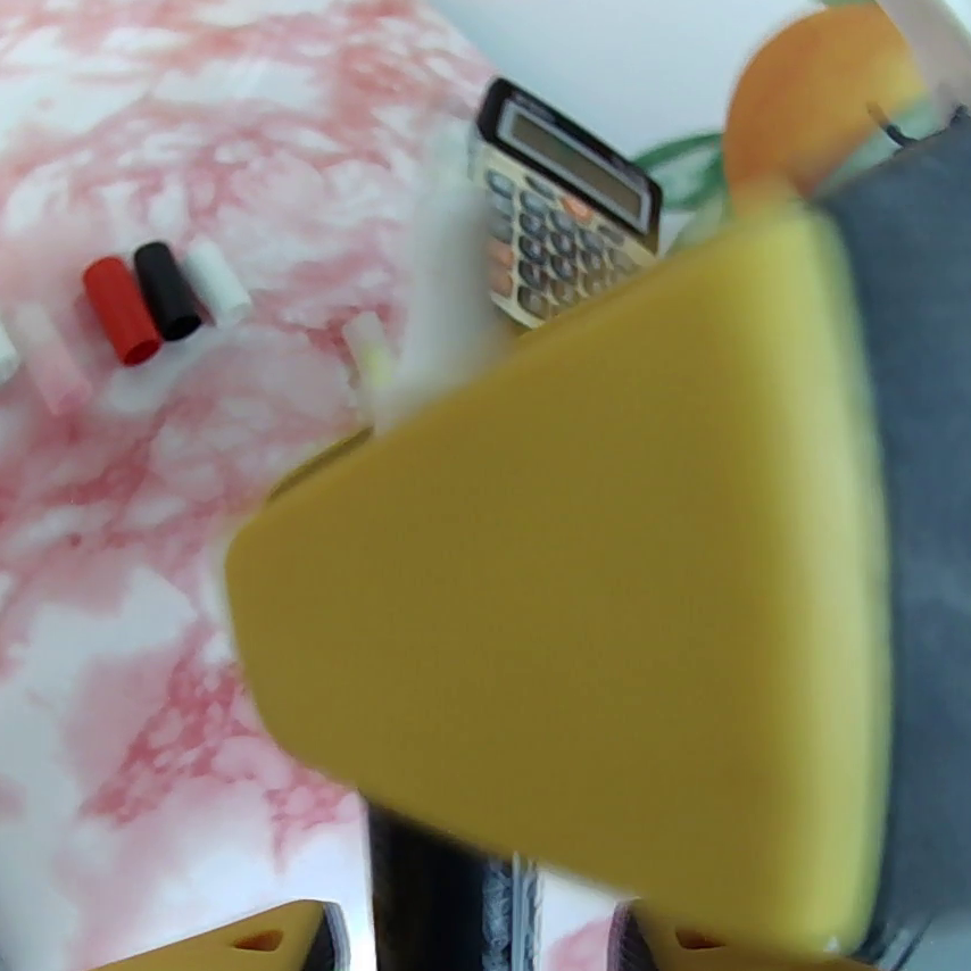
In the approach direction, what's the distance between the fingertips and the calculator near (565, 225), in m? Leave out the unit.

0.375

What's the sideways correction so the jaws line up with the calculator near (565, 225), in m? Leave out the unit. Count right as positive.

+0.073

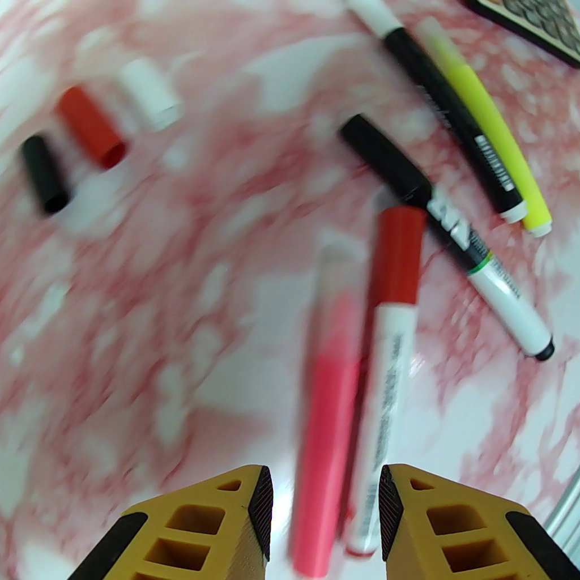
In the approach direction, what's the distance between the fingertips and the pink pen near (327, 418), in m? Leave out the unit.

0.034

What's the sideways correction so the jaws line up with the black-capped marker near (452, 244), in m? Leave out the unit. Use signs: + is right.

+0.062

